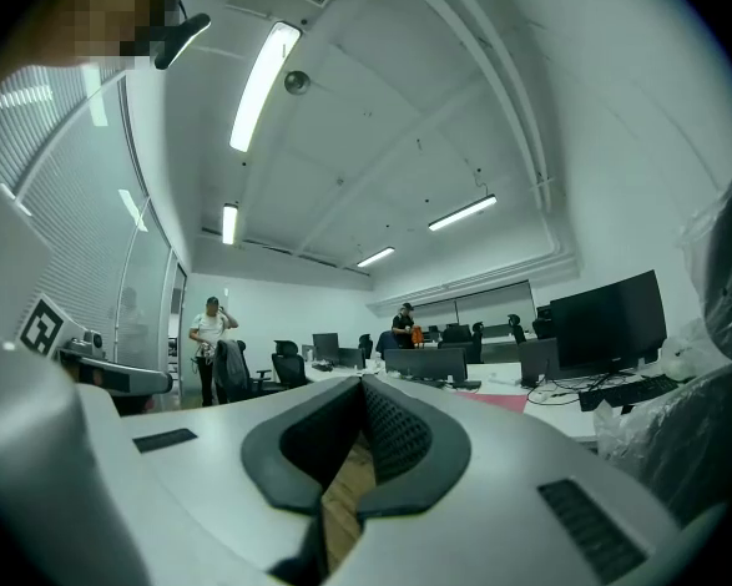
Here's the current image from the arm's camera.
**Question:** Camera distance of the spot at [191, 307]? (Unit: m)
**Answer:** 3.020 m

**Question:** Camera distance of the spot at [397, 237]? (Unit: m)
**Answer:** 4.522 m

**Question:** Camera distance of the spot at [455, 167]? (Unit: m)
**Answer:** 2.478 m

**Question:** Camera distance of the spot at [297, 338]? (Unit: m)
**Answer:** 4.391 m

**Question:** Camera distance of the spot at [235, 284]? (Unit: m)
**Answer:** 3.753 m

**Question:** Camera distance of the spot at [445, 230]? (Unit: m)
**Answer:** 4.125 m

